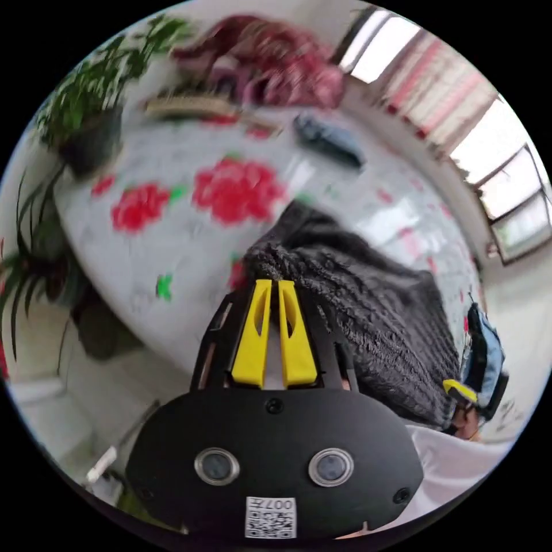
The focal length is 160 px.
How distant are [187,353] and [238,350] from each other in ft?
0.415

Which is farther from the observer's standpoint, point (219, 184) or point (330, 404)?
point (219, 184)

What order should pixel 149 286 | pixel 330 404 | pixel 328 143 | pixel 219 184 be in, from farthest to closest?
1. pixel 328 143
2. pixel 219 184
3. pixel 149 286
4. pixel 330 404

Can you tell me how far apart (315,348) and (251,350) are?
30 millimetres

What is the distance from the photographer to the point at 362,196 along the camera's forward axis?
35.2 cm

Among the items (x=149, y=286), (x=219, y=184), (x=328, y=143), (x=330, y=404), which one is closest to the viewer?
(x=330, y=404)

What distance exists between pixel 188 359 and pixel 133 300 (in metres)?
0.099

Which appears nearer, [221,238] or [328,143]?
[221,238]

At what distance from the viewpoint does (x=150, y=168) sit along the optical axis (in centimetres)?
21.2

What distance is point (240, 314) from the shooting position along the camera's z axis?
0.292 feet

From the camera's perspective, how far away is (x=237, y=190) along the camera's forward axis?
0.798 feet

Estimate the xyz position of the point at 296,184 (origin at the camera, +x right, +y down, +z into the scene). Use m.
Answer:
(0.037, -0.190, 0.287)

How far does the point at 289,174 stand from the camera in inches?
11.54

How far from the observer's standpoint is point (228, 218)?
0.222 metres

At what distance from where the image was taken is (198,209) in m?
0.213

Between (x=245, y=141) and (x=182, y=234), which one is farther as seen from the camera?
(x=245, y=141)

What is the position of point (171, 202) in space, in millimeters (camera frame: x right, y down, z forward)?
(-167, -122, 204)

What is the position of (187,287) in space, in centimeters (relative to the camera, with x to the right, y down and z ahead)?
(-10.7, 0.8, 17.4)

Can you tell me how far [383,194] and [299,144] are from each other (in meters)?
0.298

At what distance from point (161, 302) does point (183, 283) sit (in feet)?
0.115

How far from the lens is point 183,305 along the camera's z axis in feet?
0.543

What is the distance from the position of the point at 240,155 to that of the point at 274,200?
149mm

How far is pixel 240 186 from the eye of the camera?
247mm
